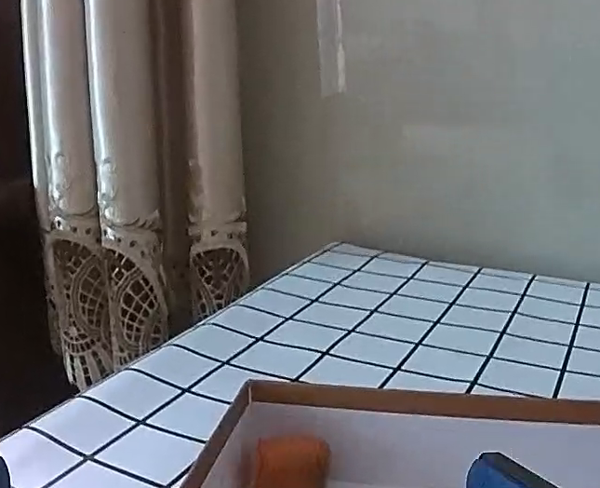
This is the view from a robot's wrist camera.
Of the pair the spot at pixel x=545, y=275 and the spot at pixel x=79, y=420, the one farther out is the spot at pixel x=545, y=275.
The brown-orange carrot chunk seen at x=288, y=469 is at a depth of 262 millimeters.
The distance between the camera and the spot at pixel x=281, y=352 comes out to 424 millimeters.
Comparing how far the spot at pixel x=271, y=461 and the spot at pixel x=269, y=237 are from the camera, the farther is the spot at pixel x=269, y=237.
